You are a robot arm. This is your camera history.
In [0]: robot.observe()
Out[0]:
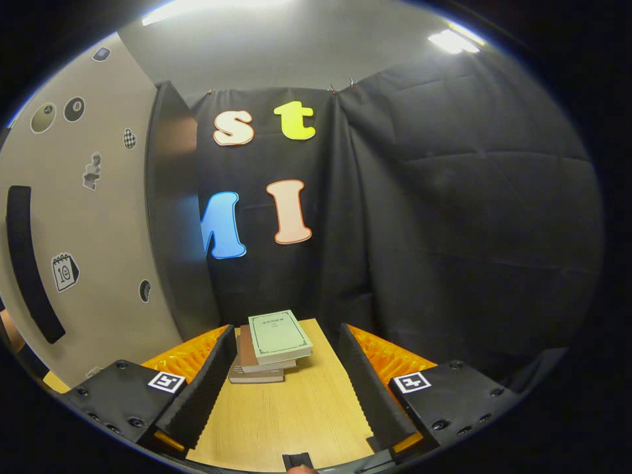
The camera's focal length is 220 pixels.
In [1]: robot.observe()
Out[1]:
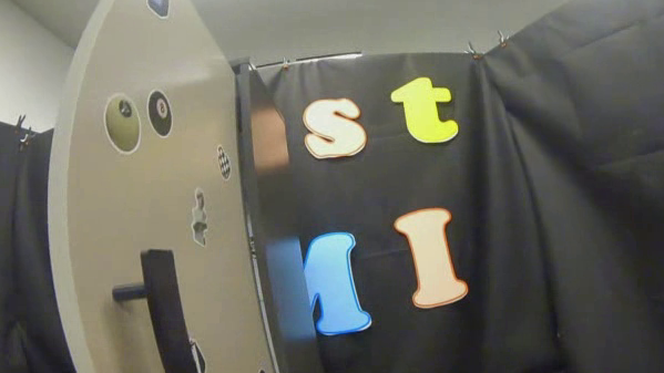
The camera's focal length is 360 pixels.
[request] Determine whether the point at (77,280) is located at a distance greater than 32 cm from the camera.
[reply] no
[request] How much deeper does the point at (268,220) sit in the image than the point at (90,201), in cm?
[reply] About 35.6 cm.
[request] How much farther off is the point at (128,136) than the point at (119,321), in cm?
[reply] The point at (128,136) sits 5.4 cm further back.
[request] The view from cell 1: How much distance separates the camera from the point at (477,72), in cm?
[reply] That's 114.4 cm.
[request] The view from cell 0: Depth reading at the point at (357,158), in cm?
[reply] 86.3 cm.
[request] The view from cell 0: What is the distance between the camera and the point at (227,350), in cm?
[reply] Its depth is about 11.2 cm.
